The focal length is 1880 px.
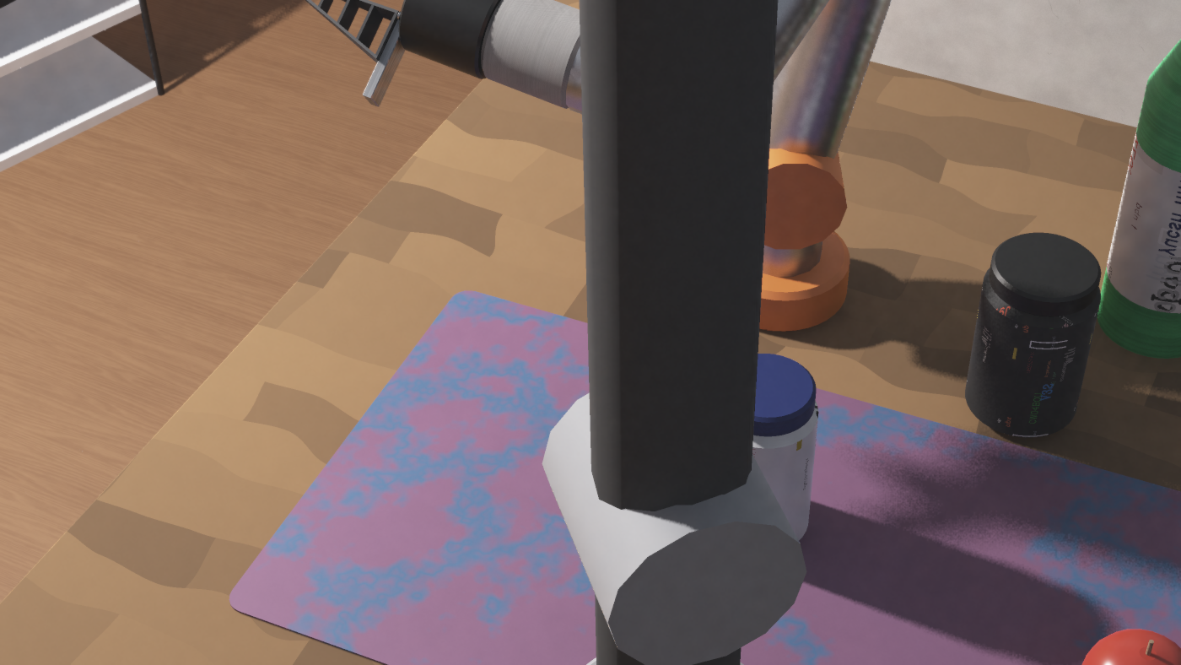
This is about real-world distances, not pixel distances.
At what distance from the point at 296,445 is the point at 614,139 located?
1.816 ft

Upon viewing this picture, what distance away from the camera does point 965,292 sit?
4.241 ft

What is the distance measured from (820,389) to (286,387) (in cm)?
35.0

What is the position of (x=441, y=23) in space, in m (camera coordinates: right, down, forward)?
(-0.085, -0.176, 1.067)

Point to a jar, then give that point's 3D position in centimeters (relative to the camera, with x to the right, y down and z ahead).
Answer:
(1033, 334), at (26.5, 0.1, 112.3)

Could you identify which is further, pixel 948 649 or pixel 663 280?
pixel 948 649

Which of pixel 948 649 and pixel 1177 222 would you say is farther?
pixel 1177 222

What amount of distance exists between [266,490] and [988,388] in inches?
17.86

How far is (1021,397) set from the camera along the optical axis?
115.9cm

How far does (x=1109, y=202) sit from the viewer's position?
1.364 meters

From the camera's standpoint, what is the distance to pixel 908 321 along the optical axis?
4.170 ft

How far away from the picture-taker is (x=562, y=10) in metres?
1.063

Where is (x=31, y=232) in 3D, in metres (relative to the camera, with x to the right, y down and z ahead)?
(-0.716, -0.128, 2.403)

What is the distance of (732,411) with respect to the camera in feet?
2.595

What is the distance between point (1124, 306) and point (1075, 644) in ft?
0.872

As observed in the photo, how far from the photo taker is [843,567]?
3.638ft

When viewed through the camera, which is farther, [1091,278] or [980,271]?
[980,271]

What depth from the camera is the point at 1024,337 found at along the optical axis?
3.697 ft
